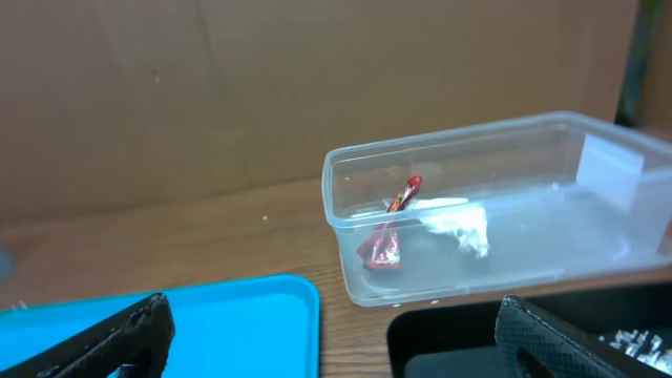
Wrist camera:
> Say whether the arm needs to shift left or right to align with the black tray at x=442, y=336. Answer in JSON.
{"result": "right"}
> So is the red wrapper left of the fingers, or right of them? Answer in JSON.
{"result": "right"}
> how far is the red wrapper in front of gripper along the direction its pointing
In cm, please. Round it. Answer in JSON.
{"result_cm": 18}
> How far away along the pointing direction is the black tray from the gripper fingertips, in cm? Round it. Answer in JSON.
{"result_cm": 13}
